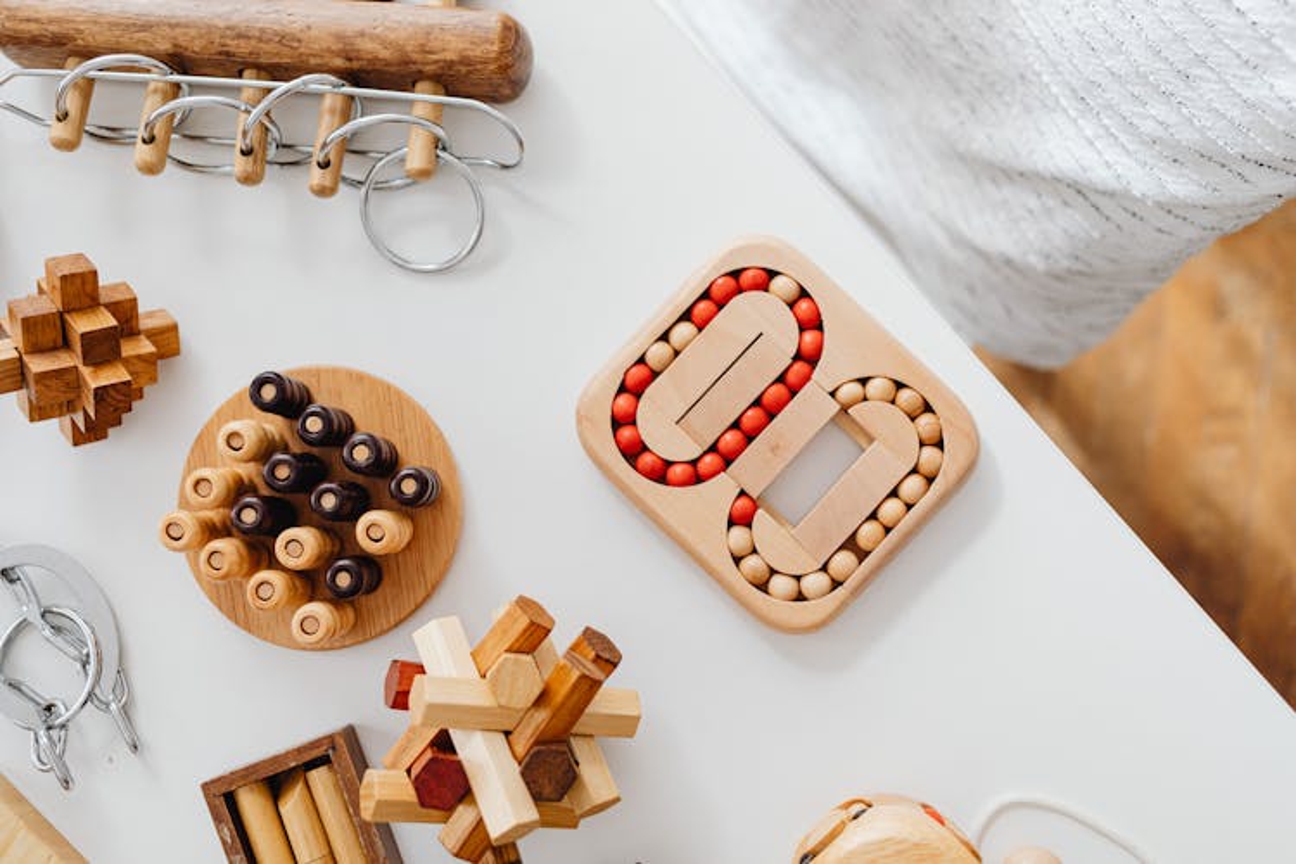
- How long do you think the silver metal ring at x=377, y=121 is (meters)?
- Approx. 0.040 m.
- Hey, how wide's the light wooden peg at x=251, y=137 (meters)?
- Approx. 0.010 m.
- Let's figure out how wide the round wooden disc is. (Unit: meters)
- Approx. 0.097 m.
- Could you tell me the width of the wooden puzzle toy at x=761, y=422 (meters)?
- Approx. 0.100 m.
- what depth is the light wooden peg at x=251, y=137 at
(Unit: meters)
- Approx. 0.623 m.
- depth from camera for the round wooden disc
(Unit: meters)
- Approx. 0.650 m.
